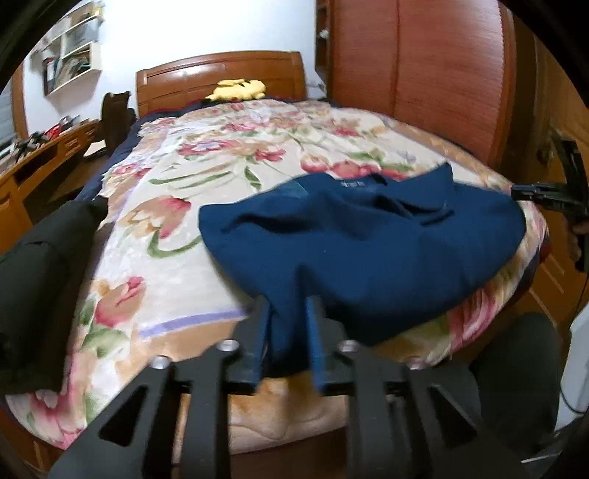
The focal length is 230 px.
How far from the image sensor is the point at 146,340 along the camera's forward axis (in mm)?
173

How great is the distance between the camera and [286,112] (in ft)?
3.854

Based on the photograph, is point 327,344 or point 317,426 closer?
point 327,344

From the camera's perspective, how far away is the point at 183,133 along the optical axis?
34.39 inches

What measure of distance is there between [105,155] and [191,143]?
862 millimetres

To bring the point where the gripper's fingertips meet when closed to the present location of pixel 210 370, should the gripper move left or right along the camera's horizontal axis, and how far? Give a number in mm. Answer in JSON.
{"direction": "left", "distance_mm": 24}

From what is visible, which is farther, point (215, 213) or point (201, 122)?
point (201, 122)

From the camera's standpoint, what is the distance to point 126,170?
0.592 m

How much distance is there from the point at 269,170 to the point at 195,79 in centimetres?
156.4

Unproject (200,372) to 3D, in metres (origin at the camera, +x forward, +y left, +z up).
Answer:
(0.062, 0.028, -0.040)

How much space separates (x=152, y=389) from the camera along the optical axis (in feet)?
0.172

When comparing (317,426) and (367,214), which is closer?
(317,426)

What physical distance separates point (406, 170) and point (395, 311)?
50.4 centimetres

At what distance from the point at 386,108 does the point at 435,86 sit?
38.7 centimetres

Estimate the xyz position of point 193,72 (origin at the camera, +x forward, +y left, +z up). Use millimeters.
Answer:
(1286, 738, 1385)

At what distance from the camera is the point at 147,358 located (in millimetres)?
157

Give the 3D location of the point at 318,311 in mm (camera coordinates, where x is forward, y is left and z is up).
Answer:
(101, -14, -29)

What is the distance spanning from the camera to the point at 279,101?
1.433 meters

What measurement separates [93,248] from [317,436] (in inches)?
16.80

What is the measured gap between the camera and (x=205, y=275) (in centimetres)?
25.4

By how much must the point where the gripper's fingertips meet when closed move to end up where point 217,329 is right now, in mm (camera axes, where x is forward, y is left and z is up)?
(57, 62, -38)

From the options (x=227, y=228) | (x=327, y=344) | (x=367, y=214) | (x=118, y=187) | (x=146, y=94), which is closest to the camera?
(x=327, y=344)

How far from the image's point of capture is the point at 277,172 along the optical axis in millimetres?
490

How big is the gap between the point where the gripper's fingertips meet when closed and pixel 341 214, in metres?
0.121

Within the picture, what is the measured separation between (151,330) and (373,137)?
0.873 meters

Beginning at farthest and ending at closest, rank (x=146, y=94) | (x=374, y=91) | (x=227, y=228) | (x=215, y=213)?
(x=146, y=94) → (x=374, y=91) → (x=215, y=213) → (x=227, y=228)

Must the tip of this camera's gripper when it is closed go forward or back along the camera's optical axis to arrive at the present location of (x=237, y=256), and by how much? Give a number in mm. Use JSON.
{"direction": "forward", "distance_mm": 84}
